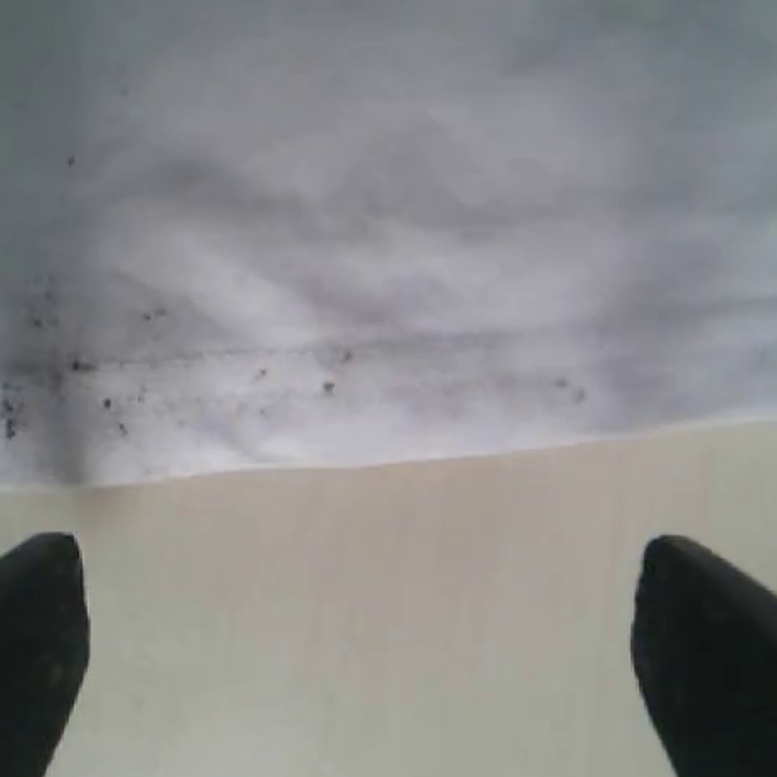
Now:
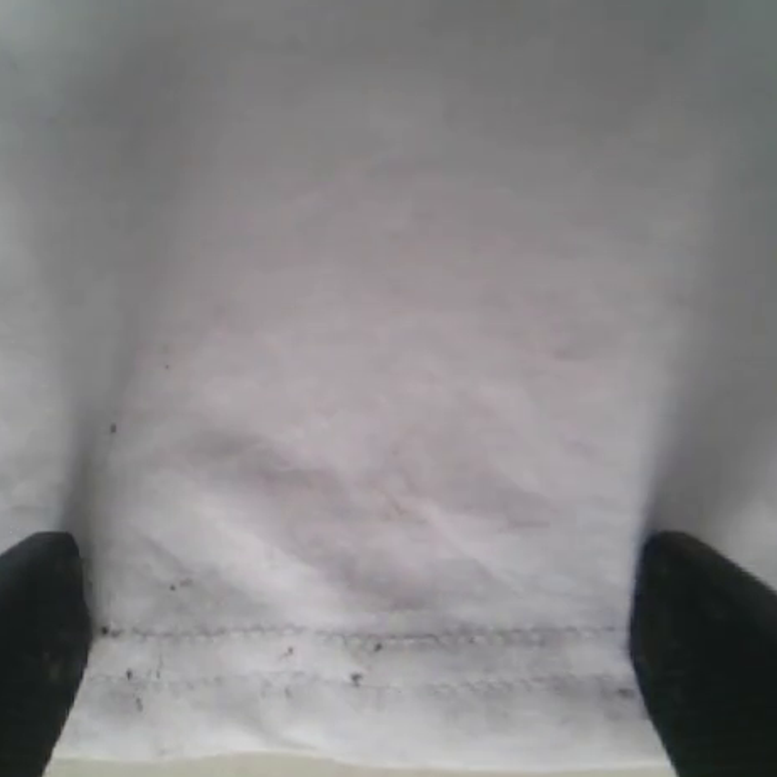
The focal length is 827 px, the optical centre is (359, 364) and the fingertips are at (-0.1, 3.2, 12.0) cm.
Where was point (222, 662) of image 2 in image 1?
[201, 384]
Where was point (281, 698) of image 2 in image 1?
[256, 418]
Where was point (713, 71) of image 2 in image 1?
out of view
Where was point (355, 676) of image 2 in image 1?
[327, 385]
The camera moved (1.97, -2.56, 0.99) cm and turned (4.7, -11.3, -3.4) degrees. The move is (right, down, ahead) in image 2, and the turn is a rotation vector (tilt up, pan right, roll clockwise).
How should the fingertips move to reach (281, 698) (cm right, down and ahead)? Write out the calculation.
Match in image 1: (256, 418)
Lens distortion: small
Corrected for the turn = (256, 418) rotated by (-4.7, 11.3, 3.4) degrees = (414, 485)
Disparity in y = 485 − 698 = -213 px
Pixels from centre = 485 − 364 = 121 px
Depth = (focal length × move down − pixels from centre × move ahead) ÷ disparity = (827 × (-2.56) − 121 × 0.99) ÷ (-213) = (-2117.12 − 119.79) ÷ (-213) = -2236.91 ÷ (-213) = 10.5 cm
Right of the camera = (x − centre x) × depth ÷ focal length = (281 − 359) × 10.5 ÷ 827 = -1.0 cm
Down from the camera = (y − centre y) × depth ÷ focal length = (698 − 364) × 10.5 ÷ 827 = 4.2 cm
From the fingertips = (right, down, depth) − fingertips = (-1.0, 4.2, 10.5) − (-0.1, 3.2, 12.0) = (-0.9, 1.0, -1.5) cm
If I closed now, would that point be between the fingertips? yes
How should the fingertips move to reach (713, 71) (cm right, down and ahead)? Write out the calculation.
Match in image 1: out of view, so can't triangulate
Estimated depth ≈ 10.2 cm
Right of the camera = (x − centre x) × depth ÷ focal length = (713 − 359) × 10.2 ÷ 827 = 4.4 cm
Down from the camera = (y − centre y) × depth ÷ focal length = (71 − 364) × 10.2 ÷ 827 = -3.6 cm
From the fingertips = (right, down, depth) − fingertips = (4.4, -3.6, 10.2) − (-0.1, 3.2, 12.0) = (4.5, -6.8, -1.8) cm
If I closed now, would that point be between the fingertips? no
